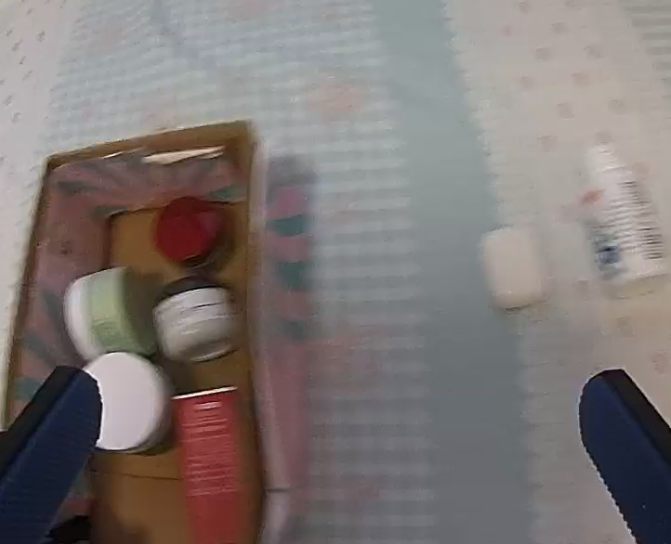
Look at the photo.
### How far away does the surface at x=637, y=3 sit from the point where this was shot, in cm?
44 centimetres

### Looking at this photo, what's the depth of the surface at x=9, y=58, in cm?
58 centimetres

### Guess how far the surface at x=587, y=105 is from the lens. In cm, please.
42 centimetres

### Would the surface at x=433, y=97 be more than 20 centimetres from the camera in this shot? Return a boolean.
true

